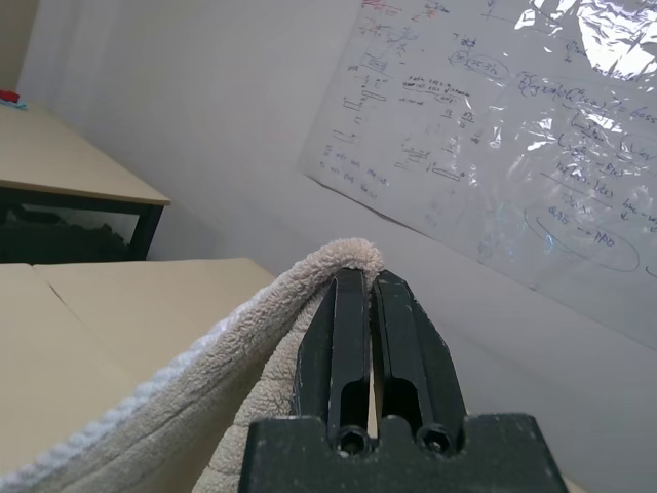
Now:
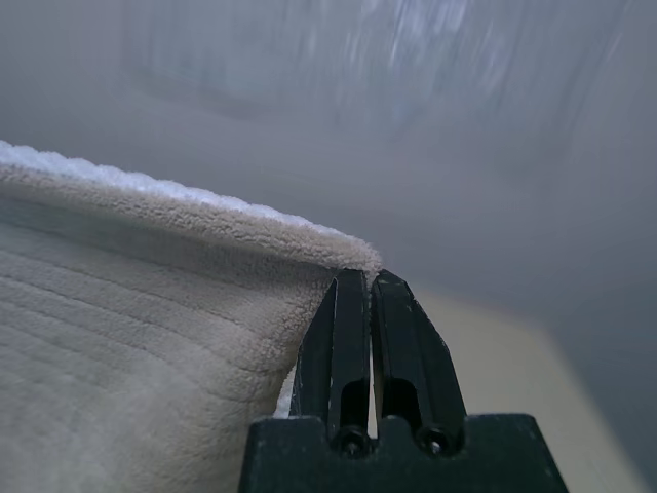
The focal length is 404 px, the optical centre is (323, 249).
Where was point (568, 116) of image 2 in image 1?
out of view
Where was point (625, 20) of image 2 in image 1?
out of view
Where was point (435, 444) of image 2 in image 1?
on the gripper
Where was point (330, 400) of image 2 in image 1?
on the gripper
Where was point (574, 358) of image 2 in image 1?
out of view
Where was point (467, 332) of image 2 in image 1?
out of view
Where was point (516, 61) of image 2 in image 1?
out of view
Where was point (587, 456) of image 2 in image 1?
out of view
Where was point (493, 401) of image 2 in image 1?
out of view
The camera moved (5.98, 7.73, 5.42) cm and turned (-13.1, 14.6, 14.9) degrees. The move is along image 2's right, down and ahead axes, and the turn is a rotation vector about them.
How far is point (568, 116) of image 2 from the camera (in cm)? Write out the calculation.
Same point in image 1: out of view, so can't triangulate
Depth by eye ≈ 76.8 cm
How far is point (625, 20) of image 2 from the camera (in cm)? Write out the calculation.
Same point in image 1: out of view, so can't triangulate
Depth by eye ≈ 69.5 cm
